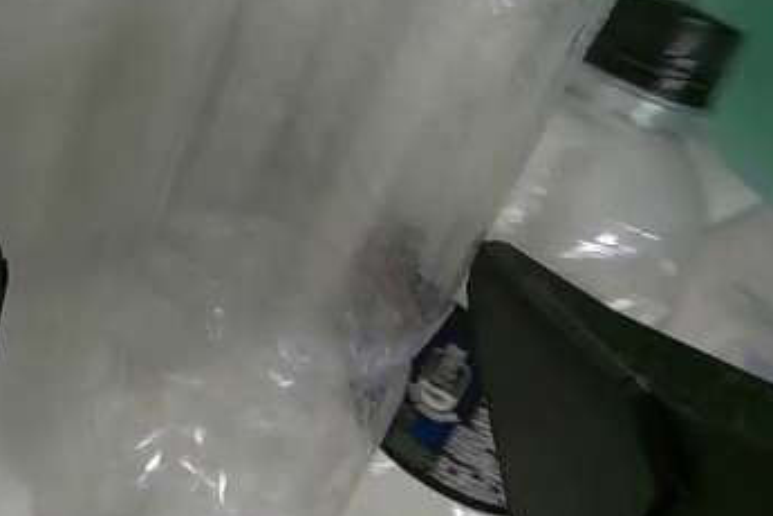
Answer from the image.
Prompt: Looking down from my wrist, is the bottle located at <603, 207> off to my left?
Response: no

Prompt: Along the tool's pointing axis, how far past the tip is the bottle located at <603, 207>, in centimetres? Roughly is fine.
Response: Roughly 2 centimetres ahead of the tips.

